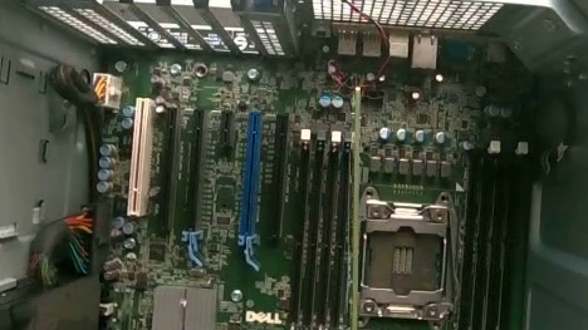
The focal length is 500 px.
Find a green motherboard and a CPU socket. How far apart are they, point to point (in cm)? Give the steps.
Green motherboard: at (228, 277), depth ≈ 36.5 cm
CPU socket: at (407, 237), depth ≈ 36.3 cm
Gap across the image ≈ 13.6 cm
Depth gap = 36.5 - 36.3 = 0.2 cm
Distance = sqrt(gap across the image^2 + depth gap^2) = sqrt(13.6^2 + 0.2^2) = 13.6 cm
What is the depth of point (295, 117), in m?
0.37
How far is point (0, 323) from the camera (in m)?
0.25
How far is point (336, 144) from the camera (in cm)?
35.7
